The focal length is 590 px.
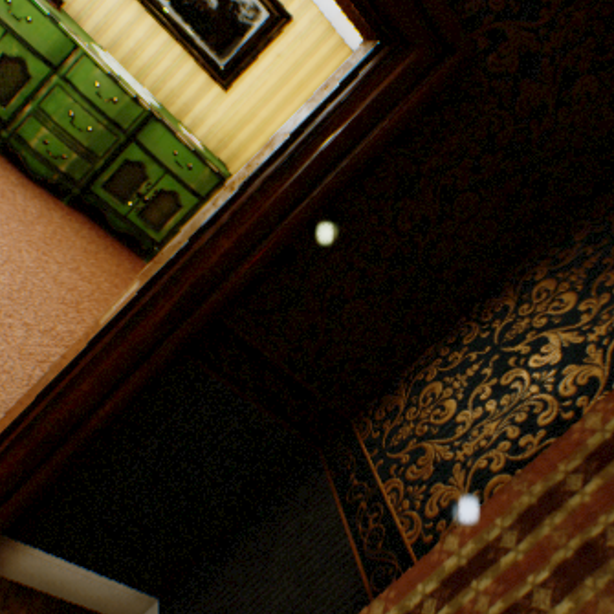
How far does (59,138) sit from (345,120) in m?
4.36

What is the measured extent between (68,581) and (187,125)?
5.06 metres

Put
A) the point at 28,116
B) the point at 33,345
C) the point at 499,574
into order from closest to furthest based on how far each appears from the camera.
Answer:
the point at 499,574 < the point at 33,345 < the point at 28,116

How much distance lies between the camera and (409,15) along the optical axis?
1715 millimetres

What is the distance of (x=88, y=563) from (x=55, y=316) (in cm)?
210

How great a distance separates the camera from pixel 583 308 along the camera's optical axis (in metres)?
1.75

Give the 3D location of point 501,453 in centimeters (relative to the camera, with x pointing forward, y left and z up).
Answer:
(163, -58, -44)

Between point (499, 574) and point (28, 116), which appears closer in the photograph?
point (499, 574)

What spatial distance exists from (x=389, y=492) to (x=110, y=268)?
13.5 feet

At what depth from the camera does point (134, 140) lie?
5.70 metres

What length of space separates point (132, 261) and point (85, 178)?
82cm

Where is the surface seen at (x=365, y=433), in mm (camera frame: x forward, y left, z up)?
(2168, -232, -483)

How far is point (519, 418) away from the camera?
1666 millimetres

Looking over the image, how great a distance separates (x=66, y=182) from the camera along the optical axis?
566cm

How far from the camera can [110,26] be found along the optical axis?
6.04 metres

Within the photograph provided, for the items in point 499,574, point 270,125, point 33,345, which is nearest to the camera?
point 499,574

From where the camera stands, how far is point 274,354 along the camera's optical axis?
6.93 ft

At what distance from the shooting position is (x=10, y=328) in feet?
11.7

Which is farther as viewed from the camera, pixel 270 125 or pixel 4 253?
pixel 270 125

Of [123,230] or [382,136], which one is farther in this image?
[123,230]

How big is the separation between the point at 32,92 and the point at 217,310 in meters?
4.38

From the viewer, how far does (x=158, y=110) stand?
5.64m

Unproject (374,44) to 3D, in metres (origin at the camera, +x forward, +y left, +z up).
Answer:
(1.82, -0.22, 0.78)
